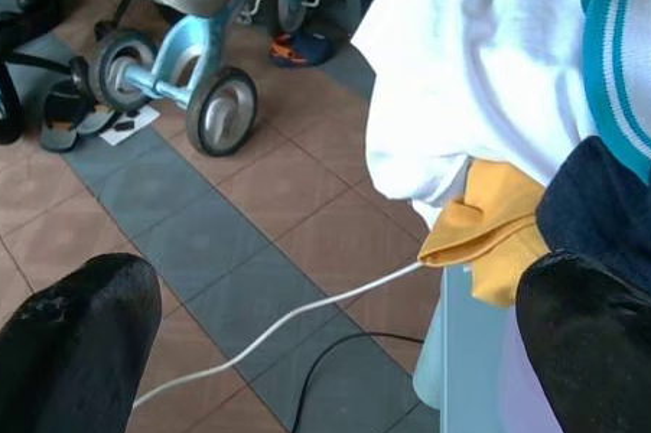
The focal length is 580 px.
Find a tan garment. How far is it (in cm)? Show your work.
Pixel: (490, 230)
Edge pixels: (472, 268), (527, 178)
Span in the image = sqrt((527 - 472)^2 + (268 - 178)^2) = 105 px
Actual span: about 4.6 cm
Distance from the camera = focal length * actual span / span in the image = 580 * 4.6 / 105 = 25.4 cm
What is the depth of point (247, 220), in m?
1.049
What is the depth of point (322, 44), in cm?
124.1
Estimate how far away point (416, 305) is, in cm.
94.0
